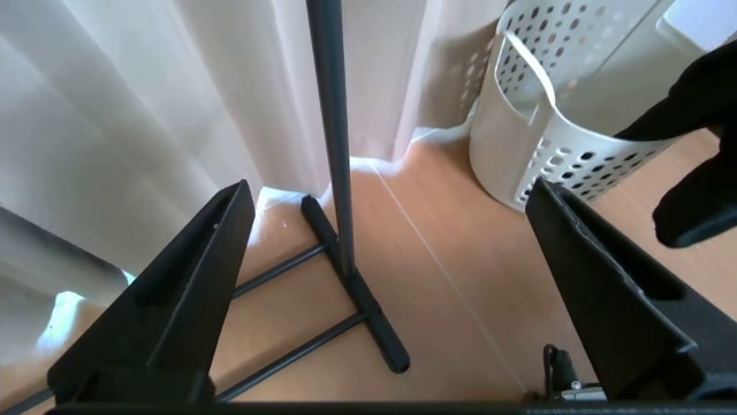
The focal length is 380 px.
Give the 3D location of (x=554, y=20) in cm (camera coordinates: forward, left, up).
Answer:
(78.4, -39.2, 38.7)

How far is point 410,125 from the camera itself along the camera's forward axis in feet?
2.75

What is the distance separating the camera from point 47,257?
56.8 cm

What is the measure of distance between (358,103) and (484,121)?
0.825ft

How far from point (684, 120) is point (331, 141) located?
477 millimetres

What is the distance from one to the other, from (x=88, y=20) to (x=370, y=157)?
598 millimetres

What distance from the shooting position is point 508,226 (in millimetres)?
849

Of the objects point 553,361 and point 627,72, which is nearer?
point 553,361

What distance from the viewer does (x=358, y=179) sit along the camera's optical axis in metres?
0.91

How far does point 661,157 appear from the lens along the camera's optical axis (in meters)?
0.94

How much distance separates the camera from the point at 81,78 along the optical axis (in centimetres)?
41.2

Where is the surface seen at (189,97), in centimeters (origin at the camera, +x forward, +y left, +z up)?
(52.5, 24.6, 15.2)

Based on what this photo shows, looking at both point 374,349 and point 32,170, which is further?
point 374,349

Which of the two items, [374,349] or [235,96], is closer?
[235,96]

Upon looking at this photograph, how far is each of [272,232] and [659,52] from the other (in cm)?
88.0

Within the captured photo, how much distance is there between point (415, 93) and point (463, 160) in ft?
0.83

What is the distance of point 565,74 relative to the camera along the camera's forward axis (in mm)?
893

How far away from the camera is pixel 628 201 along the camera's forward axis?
87.8 centimetres

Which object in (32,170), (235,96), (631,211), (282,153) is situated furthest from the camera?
(631,211)

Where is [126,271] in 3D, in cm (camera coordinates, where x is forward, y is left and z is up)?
(69.9, 44.6, -12.1)

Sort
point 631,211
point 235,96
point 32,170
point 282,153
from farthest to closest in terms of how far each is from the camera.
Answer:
1. point 631,211
2. point 282,153
3. point 235,96
4. point 32,170

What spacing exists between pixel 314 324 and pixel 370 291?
129 mm

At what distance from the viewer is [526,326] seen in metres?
0.75
